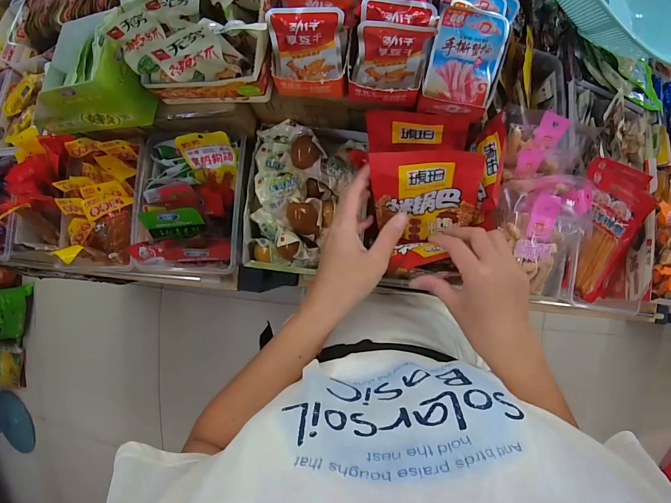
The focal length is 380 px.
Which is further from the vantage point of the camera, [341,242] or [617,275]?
[617,275]

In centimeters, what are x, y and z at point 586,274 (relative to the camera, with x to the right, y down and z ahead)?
(39.2, 3.0, 50.4)

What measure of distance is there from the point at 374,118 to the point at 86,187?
1.364 ft

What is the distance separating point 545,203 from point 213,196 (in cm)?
42.1

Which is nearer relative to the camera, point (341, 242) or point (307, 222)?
point (341, 242)

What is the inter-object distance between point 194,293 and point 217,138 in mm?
1088

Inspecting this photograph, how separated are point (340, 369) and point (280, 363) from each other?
0.061 m

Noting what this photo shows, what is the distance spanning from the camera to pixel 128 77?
0.344 meters

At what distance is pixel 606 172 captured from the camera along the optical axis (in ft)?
1.400

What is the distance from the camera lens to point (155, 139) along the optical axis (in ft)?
1.611

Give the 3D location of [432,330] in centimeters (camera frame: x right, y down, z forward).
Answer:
(11.4, 9.3, 43.4)

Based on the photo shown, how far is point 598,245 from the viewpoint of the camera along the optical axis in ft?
1.558

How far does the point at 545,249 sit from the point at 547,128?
15.3 centimetres

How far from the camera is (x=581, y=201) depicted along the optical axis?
1.446ft

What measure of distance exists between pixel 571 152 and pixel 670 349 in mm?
1874

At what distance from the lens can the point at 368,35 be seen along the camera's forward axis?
0.305 m

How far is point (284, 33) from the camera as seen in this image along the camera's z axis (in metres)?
0.321

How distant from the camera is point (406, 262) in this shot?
16.79 inches

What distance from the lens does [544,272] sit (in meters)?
0.452

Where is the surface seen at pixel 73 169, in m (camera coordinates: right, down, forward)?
(-0.459, -0.152, 0.540)
